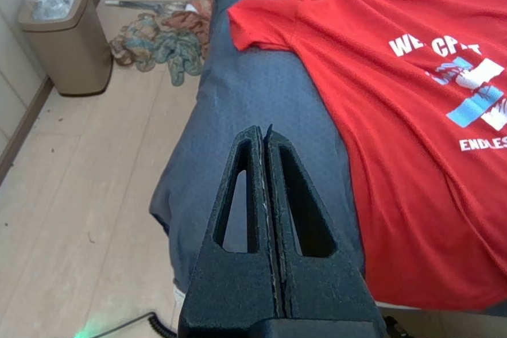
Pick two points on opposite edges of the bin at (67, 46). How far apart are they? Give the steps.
Actual size ≈ 22.8 cm
Edges: (39, 60), (102, 30)
Apparent size = sqrt((102 - 39)^2 + (60 - 30)^2) = 70 px
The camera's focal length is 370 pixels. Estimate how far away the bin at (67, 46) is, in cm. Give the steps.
Depth = focal length * actual size / apparent size = 370 * 22.8 / 70 = 120.5 cm
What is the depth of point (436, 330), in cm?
70.9
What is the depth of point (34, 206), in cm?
110.5
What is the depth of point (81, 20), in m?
1.124
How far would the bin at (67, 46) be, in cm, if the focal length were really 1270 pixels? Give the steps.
Depth = focal length * actual size / apparent size = 1270 * 22.8 / 70 = 413.7 cm
